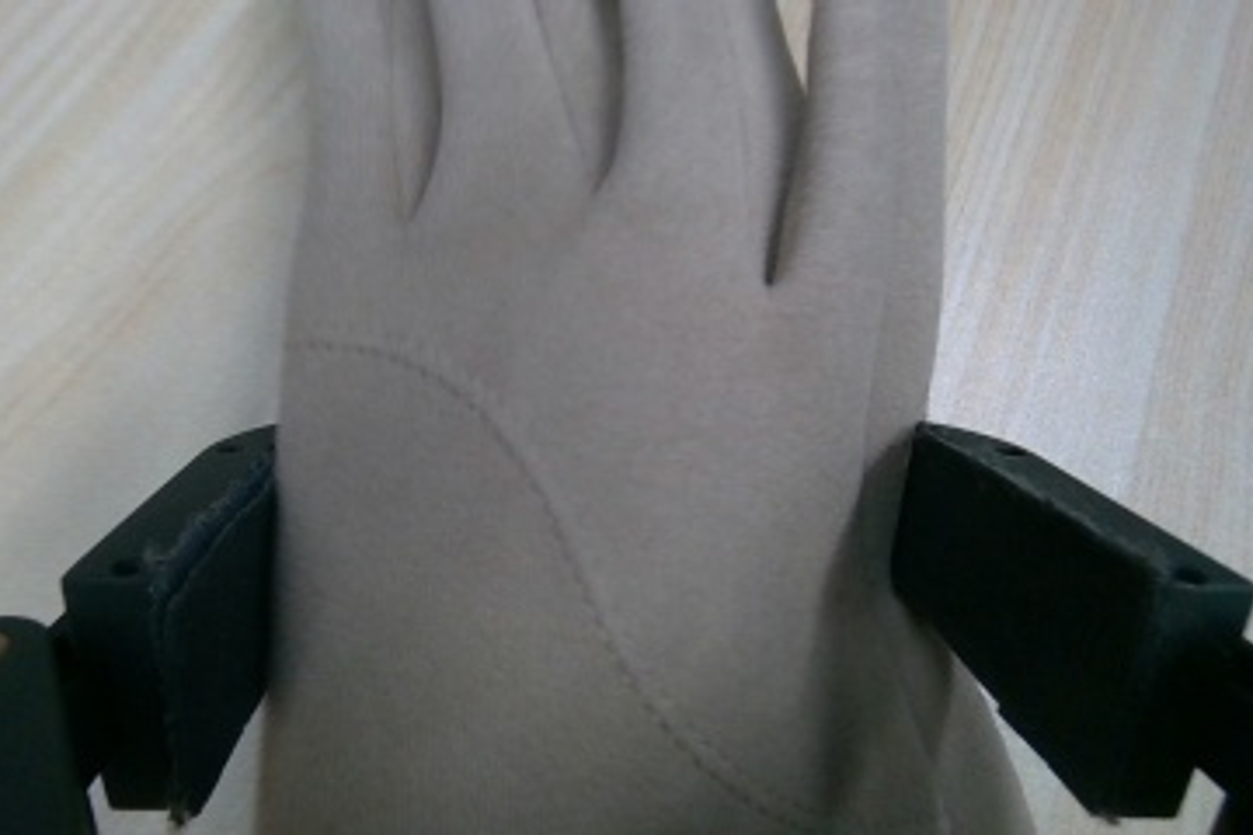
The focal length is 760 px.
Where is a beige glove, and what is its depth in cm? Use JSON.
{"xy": [614, 307], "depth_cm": 9.7}
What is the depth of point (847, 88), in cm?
11.1
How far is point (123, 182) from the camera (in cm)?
12.8
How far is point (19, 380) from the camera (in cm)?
11.7
